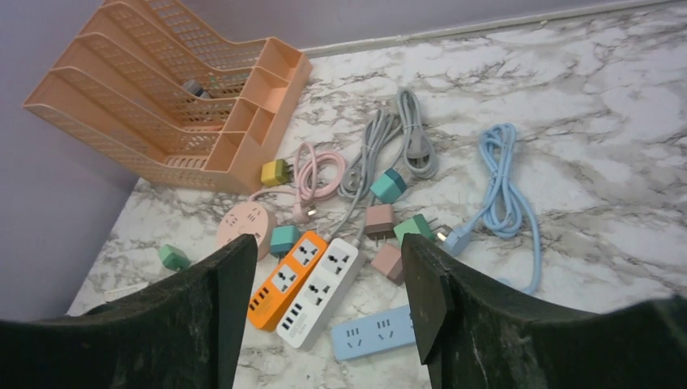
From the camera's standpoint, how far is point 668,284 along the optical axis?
367 millimetres

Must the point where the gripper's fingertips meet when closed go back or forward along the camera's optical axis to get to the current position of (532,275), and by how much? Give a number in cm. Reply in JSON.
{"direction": "forward", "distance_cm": 27.1}

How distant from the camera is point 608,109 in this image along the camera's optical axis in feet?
1.564

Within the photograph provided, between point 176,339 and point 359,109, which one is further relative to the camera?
point 359,109

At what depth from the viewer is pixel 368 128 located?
61.6cm

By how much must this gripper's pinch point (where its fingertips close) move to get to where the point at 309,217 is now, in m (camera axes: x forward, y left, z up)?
(0.434, 0.055, -0.016)

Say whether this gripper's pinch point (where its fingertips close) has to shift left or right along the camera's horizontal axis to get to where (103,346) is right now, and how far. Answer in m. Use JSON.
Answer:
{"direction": "left", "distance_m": 0.030}

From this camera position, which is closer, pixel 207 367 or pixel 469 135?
pixel 207 367

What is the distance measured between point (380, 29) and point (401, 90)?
21.6 centimetres

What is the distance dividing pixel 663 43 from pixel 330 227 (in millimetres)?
546

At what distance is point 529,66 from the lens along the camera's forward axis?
0.559 m

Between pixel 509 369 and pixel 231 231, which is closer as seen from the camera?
pixel 509 369

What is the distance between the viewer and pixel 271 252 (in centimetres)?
55.8

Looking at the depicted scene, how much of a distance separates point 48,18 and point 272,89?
0.472 m

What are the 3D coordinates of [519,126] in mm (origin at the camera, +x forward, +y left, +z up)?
(518, -258, 105)

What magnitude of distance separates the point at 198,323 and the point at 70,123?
2.243 feet

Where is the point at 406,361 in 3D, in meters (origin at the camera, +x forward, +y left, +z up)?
(0.433, -0.075, -0.203)

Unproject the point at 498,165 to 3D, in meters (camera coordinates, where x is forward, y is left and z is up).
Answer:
(0.477, -0.208, 0.042)

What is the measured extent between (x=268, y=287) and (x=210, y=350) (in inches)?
17.55

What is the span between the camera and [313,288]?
0.496 m

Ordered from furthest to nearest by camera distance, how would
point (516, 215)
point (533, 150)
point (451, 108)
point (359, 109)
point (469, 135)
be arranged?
point (359, 109) > point (451, 108) > point (469, 135) > point (533, 150) > point (516, 215)

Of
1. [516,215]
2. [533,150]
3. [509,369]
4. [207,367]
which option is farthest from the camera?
[533,150]

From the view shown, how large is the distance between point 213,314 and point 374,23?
73.3 cm

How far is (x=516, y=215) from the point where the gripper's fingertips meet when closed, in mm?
371

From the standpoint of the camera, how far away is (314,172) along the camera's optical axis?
1.982ft

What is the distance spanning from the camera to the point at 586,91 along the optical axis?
50.2 centimetres

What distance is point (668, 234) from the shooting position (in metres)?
0.387
